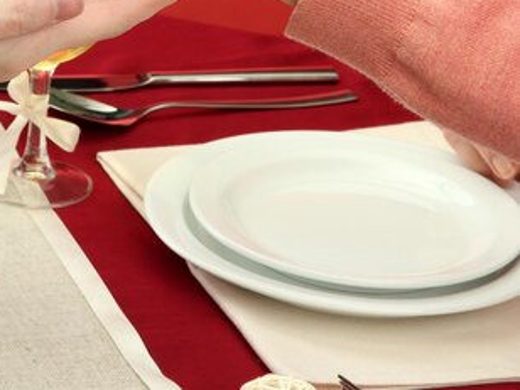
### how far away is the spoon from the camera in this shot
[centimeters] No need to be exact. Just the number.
129

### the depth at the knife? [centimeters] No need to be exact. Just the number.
134

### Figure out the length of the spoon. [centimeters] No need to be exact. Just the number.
18

